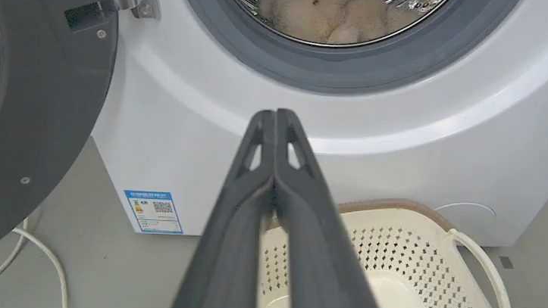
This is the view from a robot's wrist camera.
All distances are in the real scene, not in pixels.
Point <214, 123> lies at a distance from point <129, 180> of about 17.6 centimeters.
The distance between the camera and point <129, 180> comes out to 54.3 centimeters.
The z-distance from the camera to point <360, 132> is 46.7 centimeters.
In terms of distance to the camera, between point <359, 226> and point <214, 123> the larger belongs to point <359, 226>.
